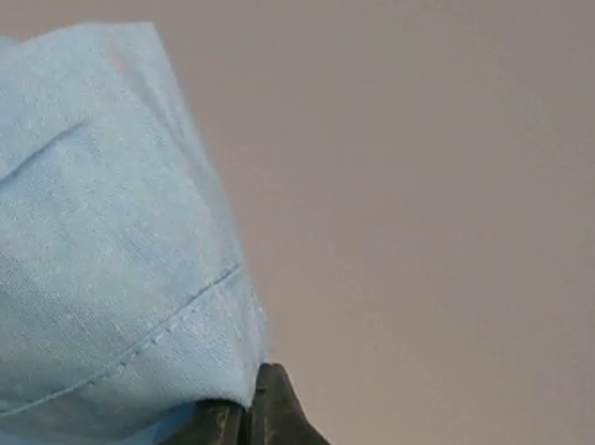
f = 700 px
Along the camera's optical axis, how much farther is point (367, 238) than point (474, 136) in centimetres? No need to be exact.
4

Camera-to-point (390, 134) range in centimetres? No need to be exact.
28

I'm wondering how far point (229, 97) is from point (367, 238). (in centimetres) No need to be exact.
9

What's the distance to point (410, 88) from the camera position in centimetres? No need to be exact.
26

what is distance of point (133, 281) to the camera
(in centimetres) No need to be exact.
12

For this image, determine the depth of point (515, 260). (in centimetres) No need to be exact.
30

